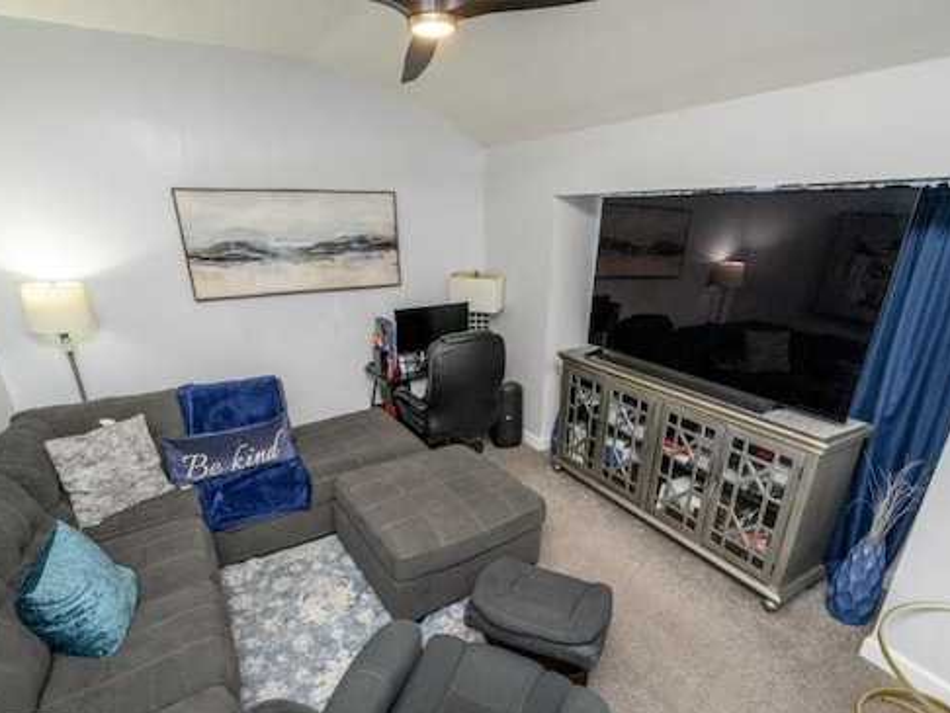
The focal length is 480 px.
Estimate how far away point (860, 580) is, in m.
2.08
